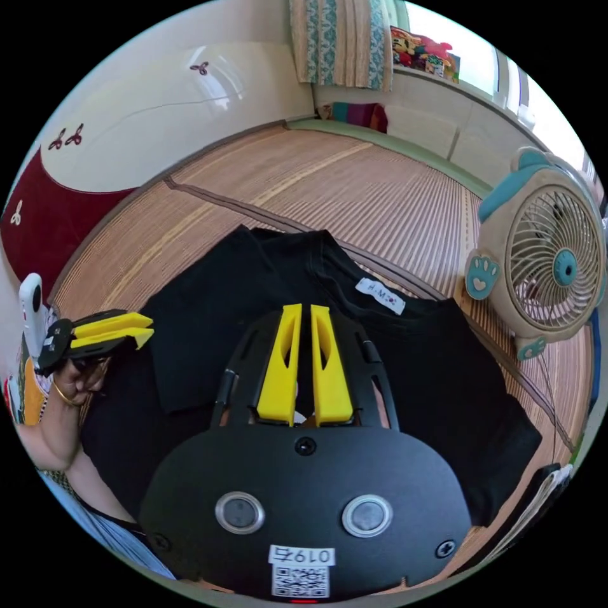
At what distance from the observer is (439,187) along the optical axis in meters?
0.481

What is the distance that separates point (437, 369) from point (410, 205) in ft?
1.405

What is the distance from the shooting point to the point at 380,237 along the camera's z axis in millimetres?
343

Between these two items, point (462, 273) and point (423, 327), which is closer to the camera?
point (423, 327)

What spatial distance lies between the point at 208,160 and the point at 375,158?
0.815 meters

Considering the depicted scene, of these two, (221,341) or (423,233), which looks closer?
(221,341)

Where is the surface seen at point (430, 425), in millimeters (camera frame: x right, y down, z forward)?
(176, 168, 175)

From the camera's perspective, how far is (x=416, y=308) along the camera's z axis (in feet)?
0.822

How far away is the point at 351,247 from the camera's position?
1.088ft

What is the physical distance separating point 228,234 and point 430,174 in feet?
2.766

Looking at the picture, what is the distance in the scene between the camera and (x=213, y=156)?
0.691 meters

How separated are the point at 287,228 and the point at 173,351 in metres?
0.330

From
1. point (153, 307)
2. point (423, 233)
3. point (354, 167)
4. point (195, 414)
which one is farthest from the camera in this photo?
point (354, 167)

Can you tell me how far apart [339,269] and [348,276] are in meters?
0.021

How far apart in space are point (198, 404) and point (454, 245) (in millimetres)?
610

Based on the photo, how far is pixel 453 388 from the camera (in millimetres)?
191

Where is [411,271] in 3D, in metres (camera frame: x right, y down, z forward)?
(0.200, -0.061, 0.297)

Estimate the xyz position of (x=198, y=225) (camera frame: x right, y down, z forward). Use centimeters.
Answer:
(-29.4, -22.0, 42.2)

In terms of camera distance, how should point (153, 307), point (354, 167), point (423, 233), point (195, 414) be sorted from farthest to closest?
1. point (354, 167)
2. point (423, 233)
3. point (153, 307)
4. point (195, 414)

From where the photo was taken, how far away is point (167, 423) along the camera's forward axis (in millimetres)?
191

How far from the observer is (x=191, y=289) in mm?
302

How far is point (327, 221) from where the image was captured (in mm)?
376
